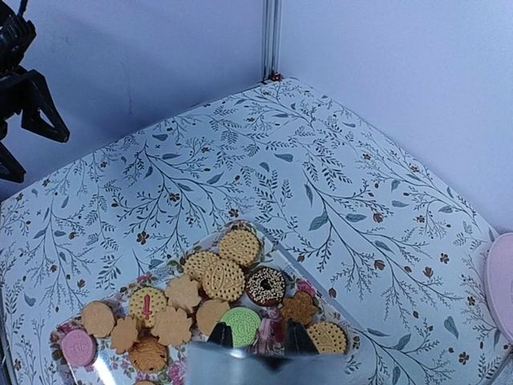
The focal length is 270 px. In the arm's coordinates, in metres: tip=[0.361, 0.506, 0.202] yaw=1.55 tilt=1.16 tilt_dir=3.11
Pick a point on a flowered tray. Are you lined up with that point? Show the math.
Flowered tray: pixel (111, 368)
Where the gripper would land if lowered straight down: (257, 367)
Error right in the image ≈ -0.157 m
Error up in the image ≈ -0.017 m
Image right, in the arm's axes = (cos(yaw), sin(yaw)) = (cos(1.55), sin(1.55)) = (0.021, 1.000)
Image up, in the arm's axes = (-sin(yaw), cos(yaw)) = (-1.000, 0.021)
Move = error right * image right + error up * image up = -0.157 * (0.021, 1.000) + (-0.017) * (-1.000, 0.021) = (0.014, -0.157) m
Goal = tip + move = (0.361, 0.506) + (0.014, -0.157) = (0.375, 0.349) m
Length of the move = sqrt(0.014^2 + (-0.157)^2) = 0.158 m
Lined up (within 0.02 m)? 0.158 >= 0.02, so no
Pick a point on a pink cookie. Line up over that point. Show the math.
Pink cookie: pixel (77, 345)
Where the gripper would land if lowered straight down: (257, 367)
Error right in the image ≈ -0.201 m
Error up in the image ≈ 0.000 m
Image right, in the arm's axes = (cos(yaw), sin(yaw)) = (cos(1.55), sin(1.55)) = (0.021, 1.000)
Image up, in the arm's axes = (-sin(yaw), cos(yaw)) = (-1.000, 0.021)
Move = error right * image right + error up * image up = -0.201 * (0.021, 1.000) + 0.000 * (-1.000, 0.021) = (-0.004, -0.201) m
Goal = tip + move = (0.361, 0.506) + (-0.004, -0.201) = (0.357, 0.305) m
Length of the move = sqrt((-0.004)^2 + (-0.201)^2) = 0.201 m
Lined up already (within 0.02 m)? 0.201 >= 0.02, so no
